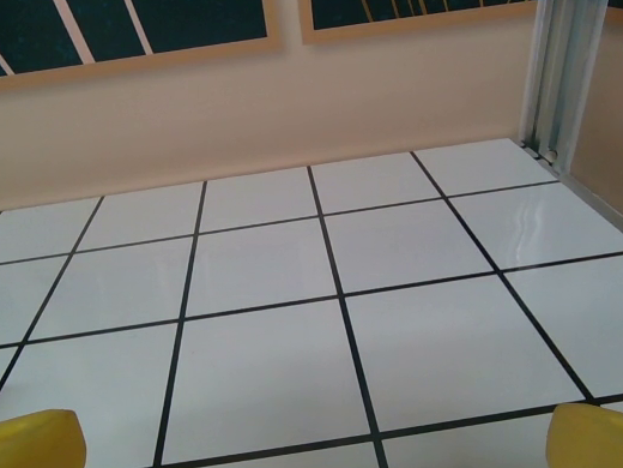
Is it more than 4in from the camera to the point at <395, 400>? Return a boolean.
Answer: true
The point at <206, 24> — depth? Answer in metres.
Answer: 0.426m
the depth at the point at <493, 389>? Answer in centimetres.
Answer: 22.3cm
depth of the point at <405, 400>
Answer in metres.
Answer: 0.223m
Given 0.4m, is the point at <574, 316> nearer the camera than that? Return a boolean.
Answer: true
